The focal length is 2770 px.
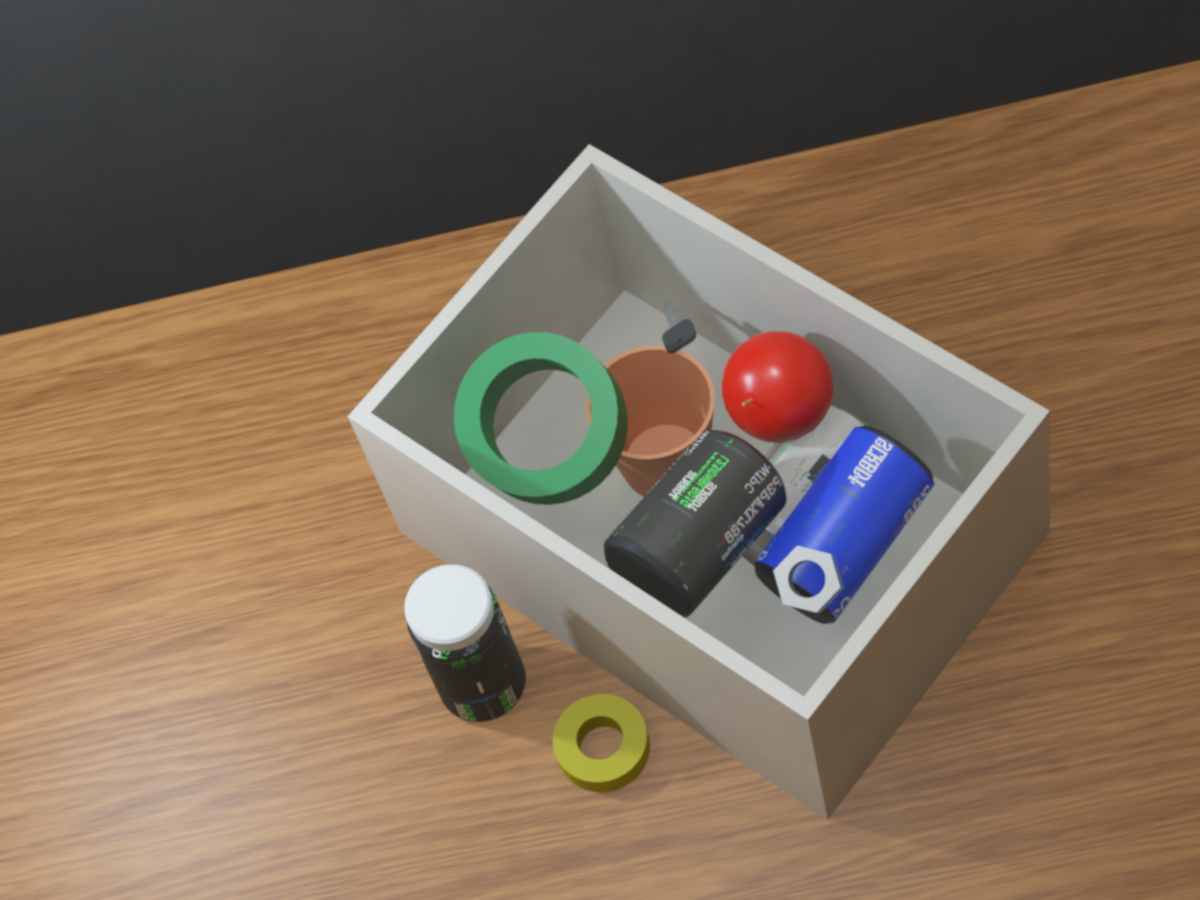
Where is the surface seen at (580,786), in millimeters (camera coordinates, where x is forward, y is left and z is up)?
(1871, 13, -227)

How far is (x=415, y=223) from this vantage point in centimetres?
243.4

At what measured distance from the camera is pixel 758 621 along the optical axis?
1.91 metres

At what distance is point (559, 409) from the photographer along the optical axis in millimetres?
2016

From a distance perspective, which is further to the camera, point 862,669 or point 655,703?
point 655,703

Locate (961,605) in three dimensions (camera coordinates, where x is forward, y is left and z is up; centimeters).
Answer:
(183.3, -23.9, -10.3)

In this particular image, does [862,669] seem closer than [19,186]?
Yes

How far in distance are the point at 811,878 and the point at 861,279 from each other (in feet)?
1.52

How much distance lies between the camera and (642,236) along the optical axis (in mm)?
1955

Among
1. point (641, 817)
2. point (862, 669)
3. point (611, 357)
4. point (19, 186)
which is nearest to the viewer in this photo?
point (862, 669)

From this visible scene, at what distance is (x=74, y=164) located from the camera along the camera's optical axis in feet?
7.48

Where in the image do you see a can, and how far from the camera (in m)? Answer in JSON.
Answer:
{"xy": [849, 516], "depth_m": 1.810}

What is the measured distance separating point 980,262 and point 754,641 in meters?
0.34

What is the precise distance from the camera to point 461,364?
191.0 centimetres

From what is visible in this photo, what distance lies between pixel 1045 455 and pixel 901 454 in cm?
9.4

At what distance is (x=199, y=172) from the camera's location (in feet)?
7.60

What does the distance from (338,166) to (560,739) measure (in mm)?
670

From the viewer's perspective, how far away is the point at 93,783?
1929mm
